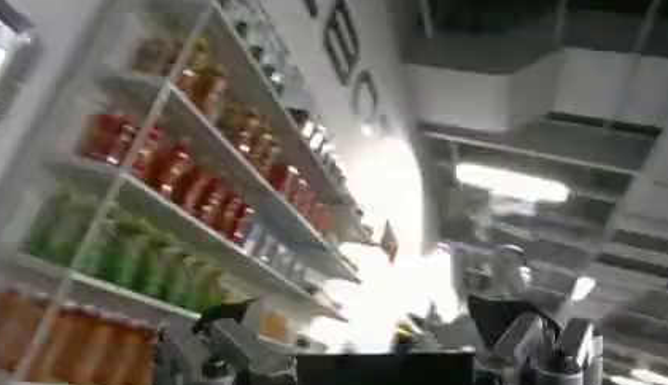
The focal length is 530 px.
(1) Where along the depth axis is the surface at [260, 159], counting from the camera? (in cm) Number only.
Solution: 229
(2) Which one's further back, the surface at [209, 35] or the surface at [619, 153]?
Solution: surface at [619, 153]
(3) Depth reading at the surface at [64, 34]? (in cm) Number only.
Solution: 161
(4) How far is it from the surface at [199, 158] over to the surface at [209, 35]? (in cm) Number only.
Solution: 49
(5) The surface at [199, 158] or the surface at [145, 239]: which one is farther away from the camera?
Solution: surface at [199, 158]
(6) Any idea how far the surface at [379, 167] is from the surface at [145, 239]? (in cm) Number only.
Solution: 362
